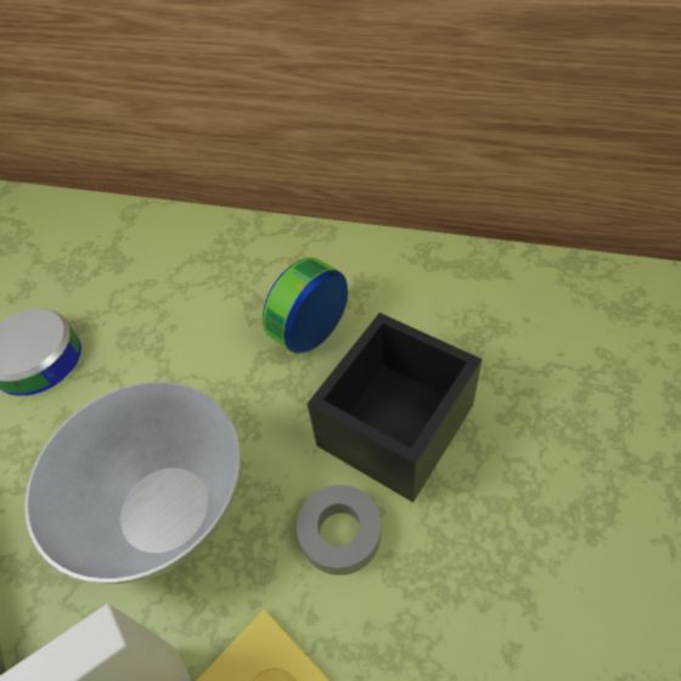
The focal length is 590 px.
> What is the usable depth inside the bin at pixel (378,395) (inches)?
2.4 in
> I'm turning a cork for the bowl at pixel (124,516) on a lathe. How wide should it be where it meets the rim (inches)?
5.8 in
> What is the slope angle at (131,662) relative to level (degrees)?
90 deg
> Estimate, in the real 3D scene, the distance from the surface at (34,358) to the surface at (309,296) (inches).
10.2 in
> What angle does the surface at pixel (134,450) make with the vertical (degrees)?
37 deg
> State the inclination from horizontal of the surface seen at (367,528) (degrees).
0 deg
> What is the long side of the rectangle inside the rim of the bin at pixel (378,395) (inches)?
3.4 in
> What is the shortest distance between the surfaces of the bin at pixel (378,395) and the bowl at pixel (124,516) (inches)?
2.2 in
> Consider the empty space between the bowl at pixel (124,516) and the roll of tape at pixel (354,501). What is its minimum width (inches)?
2.1 in
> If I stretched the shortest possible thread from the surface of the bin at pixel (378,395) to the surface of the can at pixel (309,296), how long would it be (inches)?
2.2 in
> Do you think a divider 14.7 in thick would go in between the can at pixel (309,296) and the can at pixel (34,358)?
No
